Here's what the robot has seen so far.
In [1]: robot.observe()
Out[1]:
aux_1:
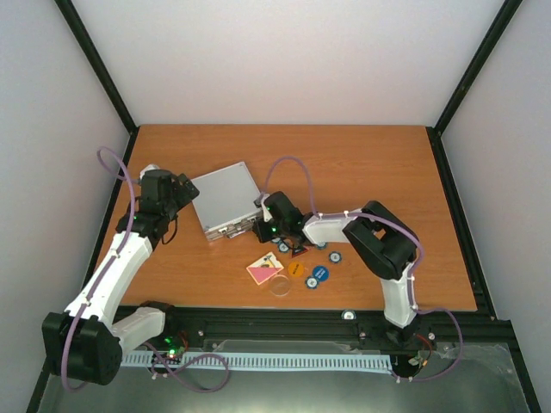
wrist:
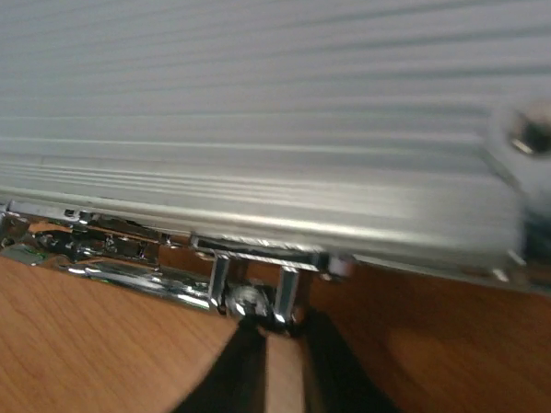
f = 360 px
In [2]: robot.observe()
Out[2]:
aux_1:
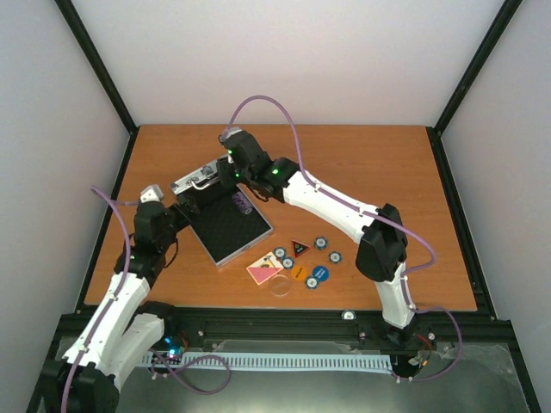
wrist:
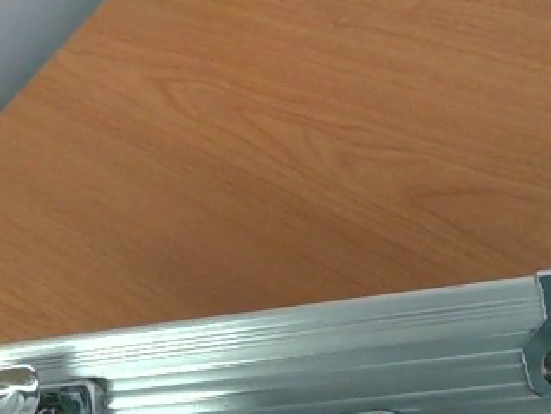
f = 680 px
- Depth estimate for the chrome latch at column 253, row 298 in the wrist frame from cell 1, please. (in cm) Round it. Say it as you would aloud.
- Eight centimetres.
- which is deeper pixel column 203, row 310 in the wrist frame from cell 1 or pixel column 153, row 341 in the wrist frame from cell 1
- Pixel column 153, row 341 in the wrist frame from cell 1.
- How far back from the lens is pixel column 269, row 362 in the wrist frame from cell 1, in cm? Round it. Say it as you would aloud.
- Eleven centimetres.
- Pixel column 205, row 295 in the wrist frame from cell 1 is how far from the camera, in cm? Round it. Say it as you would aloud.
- Nine centimetres.
